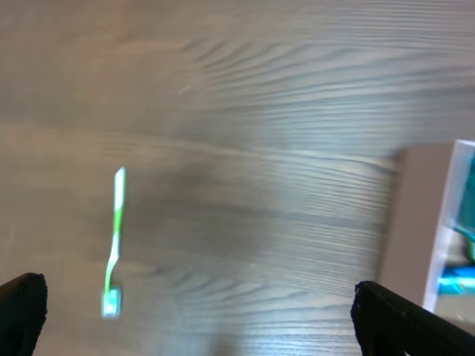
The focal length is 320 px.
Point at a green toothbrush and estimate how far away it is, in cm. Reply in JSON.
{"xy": [112, 295], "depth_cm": 42.1}
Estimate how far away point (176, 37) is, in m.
0.386
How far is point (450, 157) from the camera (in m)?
0.263
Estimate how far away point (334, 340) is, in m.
0.377
